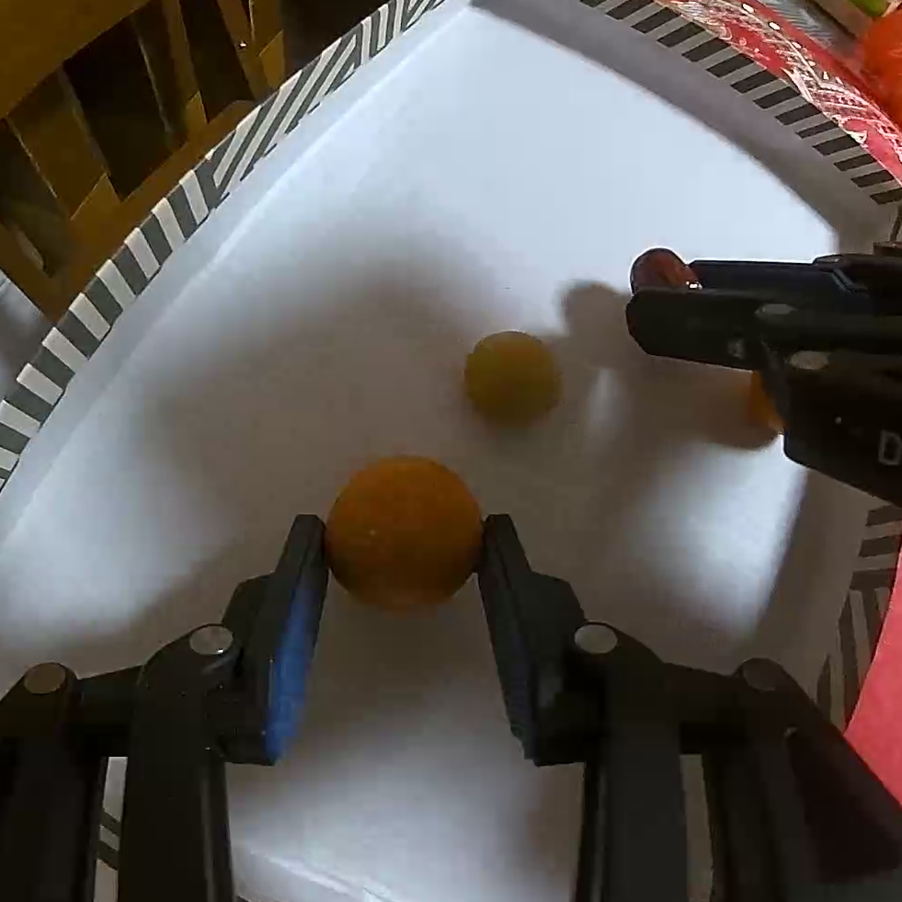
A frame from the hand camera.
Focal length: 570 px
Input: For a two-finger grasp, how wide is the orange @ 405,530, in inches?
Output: Looks like 1.2 inches.
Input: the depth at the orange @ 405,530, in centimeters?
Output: 10.5 centimeters.
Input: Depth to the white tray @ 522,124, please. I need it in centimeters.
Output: That's 19.0 centimeters.
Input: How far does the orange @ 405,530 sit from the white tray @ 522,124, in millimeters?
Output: It comes to 156 millimeters.
